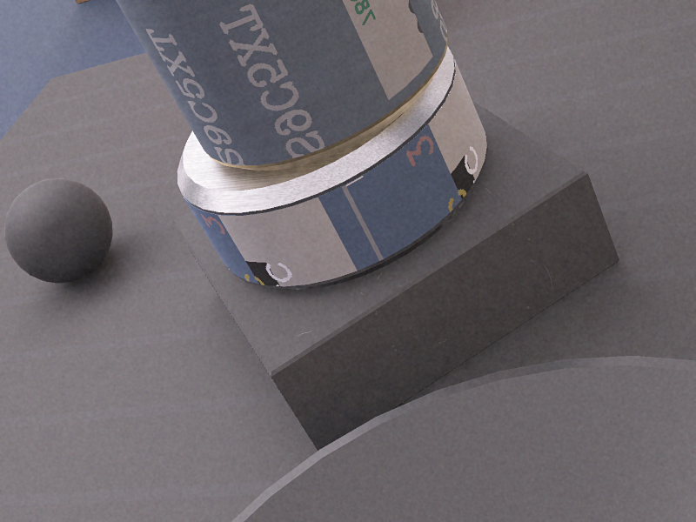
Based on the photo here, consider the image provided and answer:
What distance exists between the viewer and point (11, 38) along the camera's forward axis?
3694 millimetres

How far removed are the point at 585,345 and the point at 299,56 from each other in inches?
4.16

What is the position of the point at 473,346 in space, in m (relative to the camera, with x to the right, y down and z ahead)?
(0.034, 0.023, 0.311)

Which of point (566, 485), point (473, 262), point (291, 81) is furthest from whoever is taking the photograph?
point (473, 262)

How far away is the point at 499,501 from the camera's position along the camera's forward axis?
0.844ft

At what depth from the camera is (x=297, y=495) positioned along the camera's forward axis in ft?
0.88

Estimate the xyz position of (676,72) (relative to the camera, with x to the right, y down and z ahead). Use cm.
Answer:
(10.9, -6.3, 38.1)

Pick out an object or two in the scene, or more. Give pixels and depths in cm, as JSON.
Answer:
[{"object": "ball", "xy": [58, 230], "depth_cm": 41.5}]

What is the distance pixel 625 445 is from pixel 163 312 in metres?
0.20

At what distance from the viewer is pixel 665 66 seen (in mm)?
386

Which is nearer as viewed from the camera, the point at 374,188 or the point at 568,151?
the point at 374,188

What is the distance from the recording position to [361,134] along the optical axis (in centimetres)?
28.4

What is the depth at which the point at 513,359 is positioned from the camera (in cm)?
30.6

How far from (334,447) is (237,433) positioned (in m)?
0.07

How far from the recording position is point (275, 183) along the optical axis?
29.1 centimetres

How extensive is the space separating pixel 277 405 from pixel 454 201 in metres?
0.08

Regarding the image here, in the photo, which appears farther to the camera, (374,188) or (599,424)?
(374,188)

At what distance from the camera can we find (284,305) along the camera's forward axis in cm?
31.1
